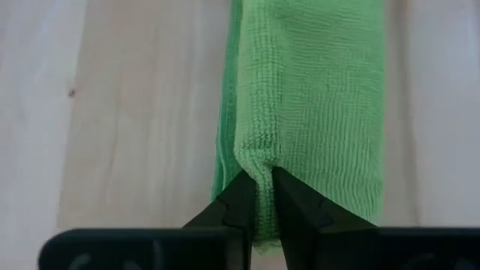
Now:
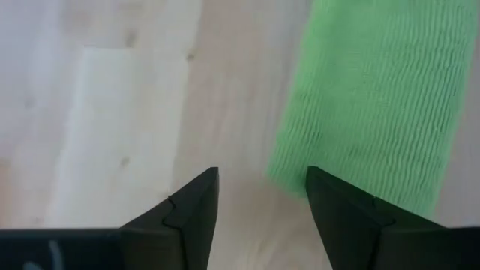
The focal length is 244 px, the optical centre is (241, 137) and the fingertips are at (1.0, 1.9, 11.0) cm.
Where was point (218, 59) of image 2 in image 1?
[106, 95]
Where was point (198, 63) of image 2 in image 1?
[82, 100]
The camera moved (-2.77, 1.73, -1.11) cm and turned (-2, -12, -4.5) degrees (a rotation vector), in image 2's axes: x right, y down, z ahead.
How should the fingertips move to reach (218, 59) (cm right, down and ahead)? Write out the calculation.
Same point in image 1: (106, 95)
Lens distortion: small
Corrected for the turn = (106, 95) rotated by (2, 12, 4.5) degrees = (170, 82)
Disparity in x = 170 - 218 = -48 px
Pixels from centre = 170 - 241 = -71 px
Depth = (focal length × move right - pixels from centre × move ahead) / disparity = (244 × (-2.77) - (-71) × (-1.11)) / (-48) = (-675.88 - 78.81) / (-48) = -754.69 / (-48) = 15.7 cm
Right of the camera = (x - centre x) × depth / focal length = (218 - 241) × 15.7 / 244 = -1.5 cm
Down from the camera = (y - centre y) × depth / focal length = (59 - 137) × 15.7 / 244 = -5.0 cm
From the fingertips = (right, down, depth) - fingertips = (-1.5, -5.0, 15.7) - (1.0, 1.9, 11.0) = (-2.5, -6.9, 4.7) cm
Between the fingers? no
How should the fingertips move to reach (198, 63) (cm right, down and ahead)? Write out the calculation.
Same point in image 1: (82, 100)
Lens distortion: small
Corrected for the turn = (82, 100) rotated by (2, 12, 4.5) degrees = (149, 86)
Disparity in x = 149 - 198 = -49 px
Pixels from centre = 149 - 241 = -92 px
Depth = (focal length × move right - pixels from centre × move ahead) / disparity = (244 × (-2.77) - (-92) × (-1.11)) / (-49) = (-675.88 - 102.12) / (-49) = -778 / (-49) = 15.9 cm
Right of the camera = (x - centre x) × depth / focal length = (198 - 241) × 15.9 / 244 = -2.8 cm
Down from the camera = (y - centre y) × depth / focal length = (63 - 137) × 15.9 / 244 = -4.8 cm
From the fingertips = (right, down, depth) - fingertips = (-2.8, -4.8, 15.9) - (1.0, 1.9, 11.0) = (-3.8, -6.7, 4.9) cm
Between the fingers? no
